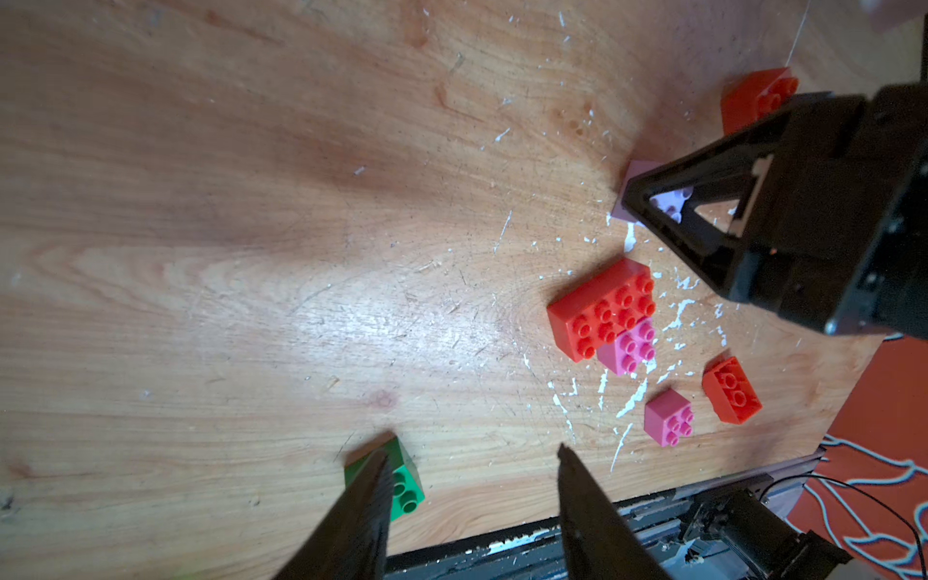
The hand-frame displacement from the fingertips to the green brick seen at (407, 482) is 3.3 centimeters to the left, 8.0 centimeters down and 4.7 centimeters forward.
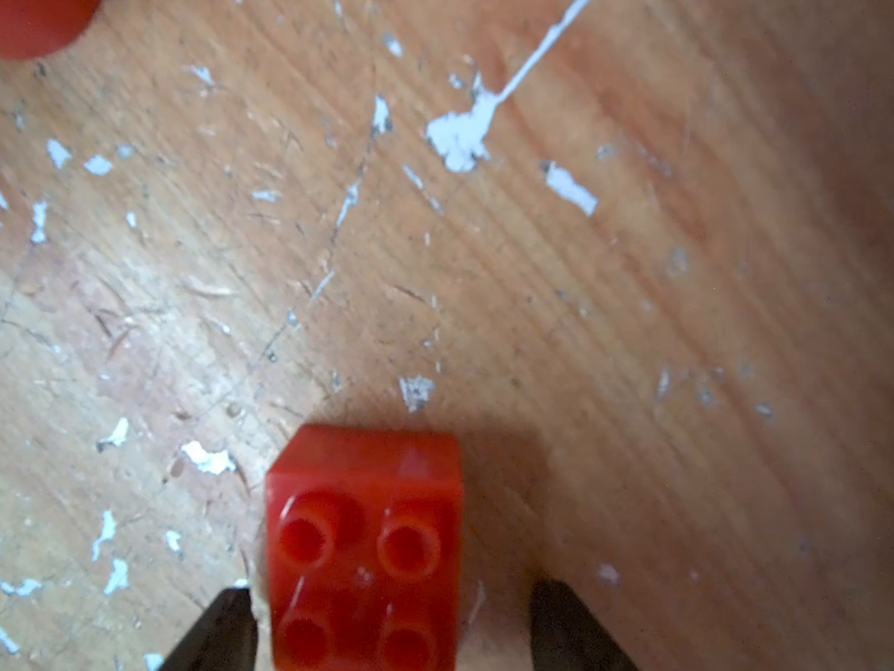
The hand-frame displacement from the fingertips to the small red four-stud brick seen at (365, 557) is 0.5 centimeters to the left, 2.4 centimeters up and 0.8 centimeters back.
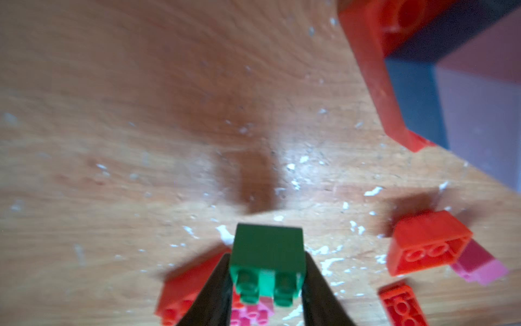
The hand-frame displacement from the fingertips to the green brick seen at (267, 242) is 0.2 centimeters to the right, 1.5 centimeters up and 0.2 centimeters back.
